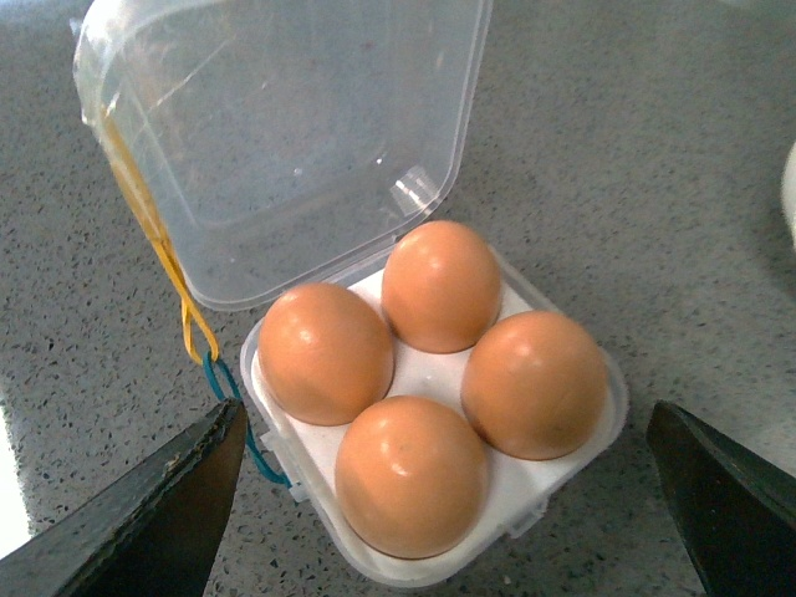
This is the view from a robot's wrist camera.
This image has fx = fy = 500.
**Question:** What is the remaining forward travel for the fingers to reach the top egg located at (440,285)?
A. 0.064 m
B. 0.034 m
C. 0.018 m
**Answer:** A

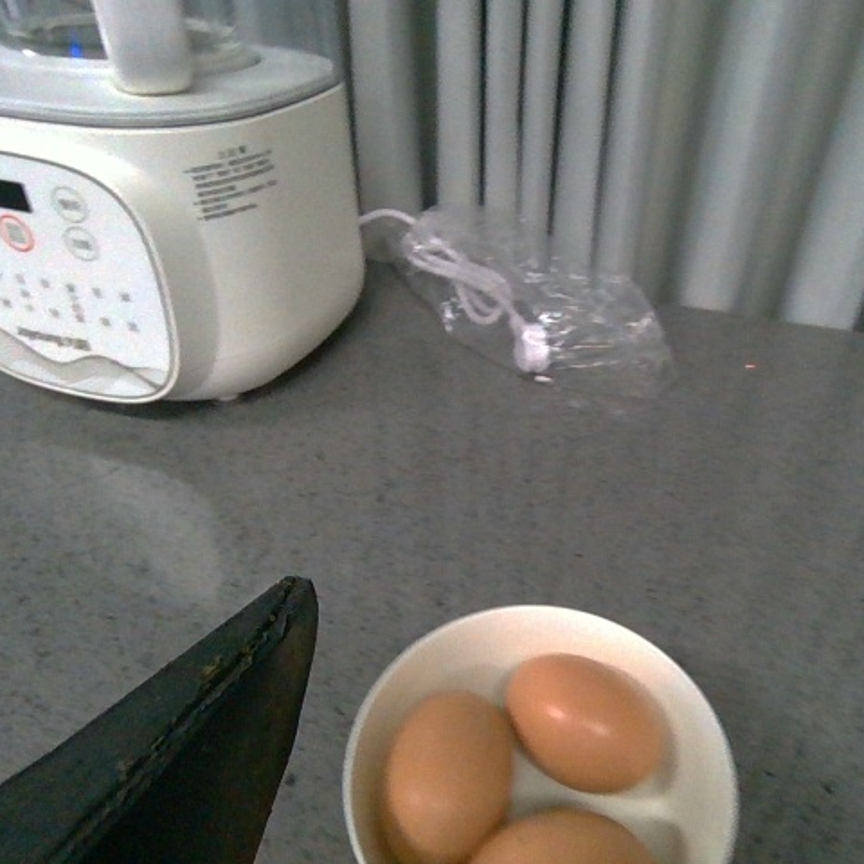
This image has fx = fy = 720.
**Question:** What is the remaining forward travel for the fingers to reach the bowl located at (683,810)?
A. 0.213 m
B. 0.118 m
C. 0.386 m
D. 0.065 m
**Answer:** D

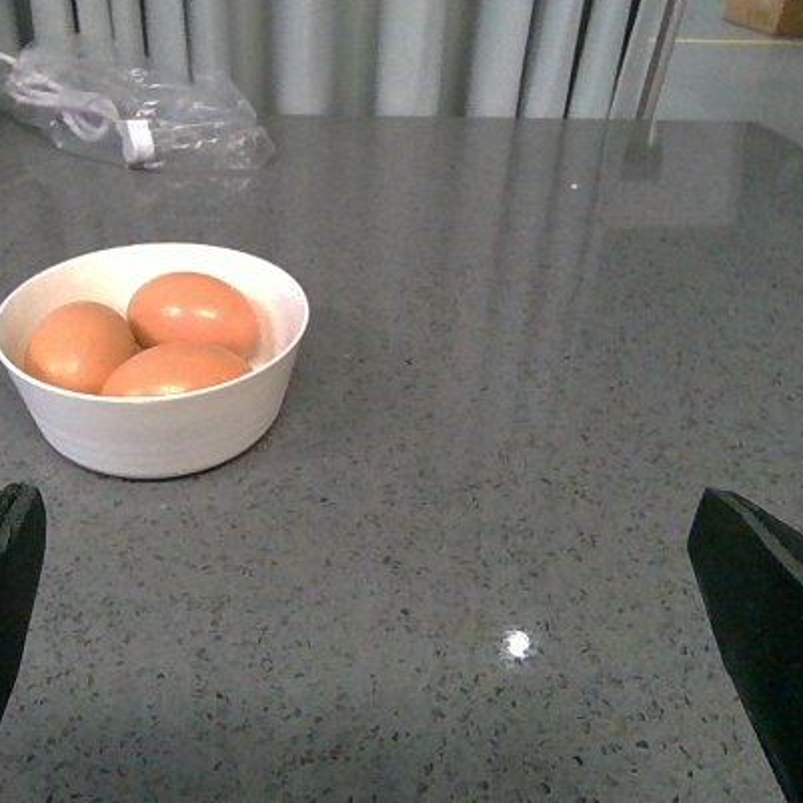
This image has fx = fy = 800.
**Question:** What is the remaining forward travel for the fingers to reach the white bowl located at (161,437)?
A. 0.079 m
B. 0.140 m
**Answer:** B

